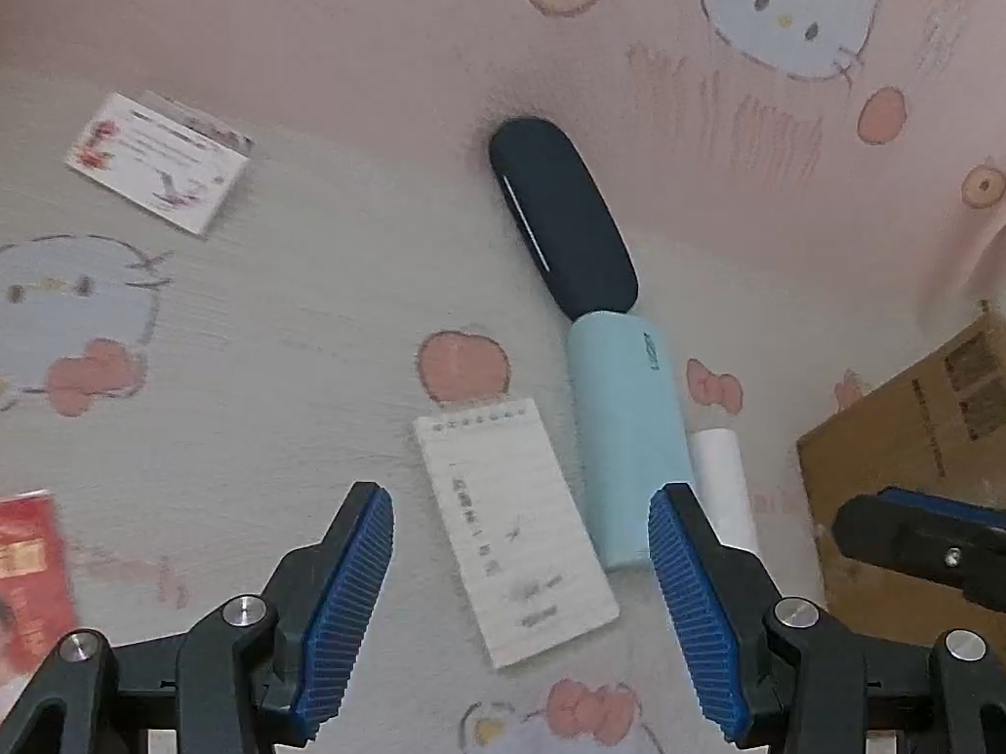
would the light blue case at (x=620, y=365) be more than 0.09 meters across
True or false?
false

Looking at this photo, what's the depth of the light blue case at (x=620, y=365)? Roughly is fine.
around 35 centimeters

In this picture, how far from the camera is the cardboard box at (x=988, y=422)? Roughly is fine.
around 28 centimeters

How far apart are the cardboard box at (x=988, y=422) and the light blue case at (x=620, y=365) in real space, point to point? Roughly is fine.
around 24 centimeters

